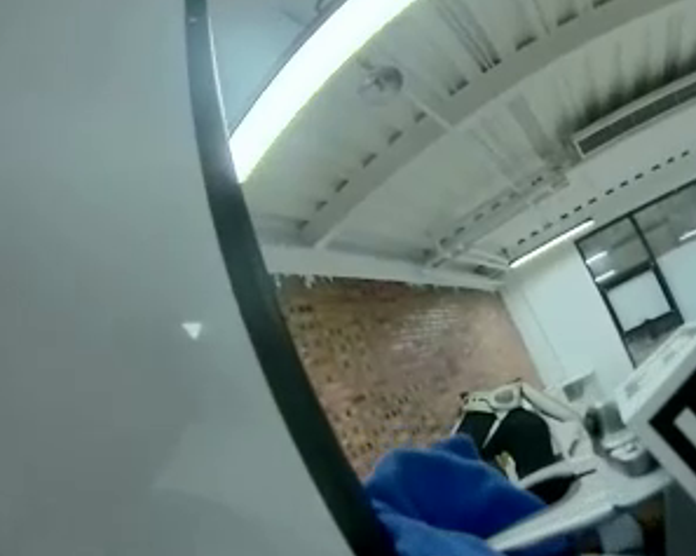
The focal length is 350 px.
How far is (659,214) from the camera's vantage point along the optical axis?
382.3cm

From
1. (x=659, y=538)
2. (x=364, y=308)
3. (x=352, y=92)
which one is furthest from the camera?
(x=364, y=308)

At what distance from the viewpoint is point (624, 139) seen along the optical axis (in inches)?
89.44

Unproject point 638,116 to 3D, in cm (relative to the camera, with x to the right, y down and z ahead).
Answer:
(196.9, -141.1, 211.1)

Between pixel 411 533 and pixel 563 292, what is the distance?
202.56 inches

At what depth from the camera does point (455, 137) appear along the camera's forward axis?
2.393 metres

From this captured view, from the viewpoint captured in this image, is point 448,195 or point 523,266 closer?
point 448,195

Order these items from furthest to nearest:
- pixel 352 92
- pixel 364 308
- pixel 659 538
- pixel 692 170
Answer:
pixel 692 170, pixel 364 308, pixel 352 92, pixel 659 538

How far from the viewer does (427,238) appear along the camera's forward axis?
3644 mm

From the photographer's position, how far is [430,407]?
262.9 cm

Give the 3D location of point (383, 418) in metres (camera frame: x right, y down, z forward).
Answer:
(0.190, 0.910, 2.258)

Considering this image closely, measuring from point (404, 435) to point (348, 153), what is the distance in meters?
1.850

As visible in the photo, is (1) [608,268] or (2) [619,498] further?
(1) [608,268]

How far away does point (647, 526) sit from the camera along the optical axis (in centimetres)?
8.6

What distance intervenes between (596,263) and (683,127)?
7.138 ft

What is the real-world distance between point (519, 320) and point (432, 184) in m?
2.920

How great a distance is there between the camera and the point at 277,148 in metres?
2.099

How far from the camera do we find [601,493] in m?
0.110

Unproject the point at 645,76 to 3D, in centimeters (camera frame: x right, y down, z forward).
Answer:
(197.1, -174.1, 204.7)

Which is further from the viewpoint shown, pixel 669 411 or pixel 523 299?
pixel 523 299

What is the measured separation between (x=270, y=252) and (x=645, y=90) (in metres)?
3.052

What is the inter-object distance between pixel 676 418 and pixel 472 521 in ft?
0.365

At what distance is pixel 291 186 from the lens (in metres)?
2.421
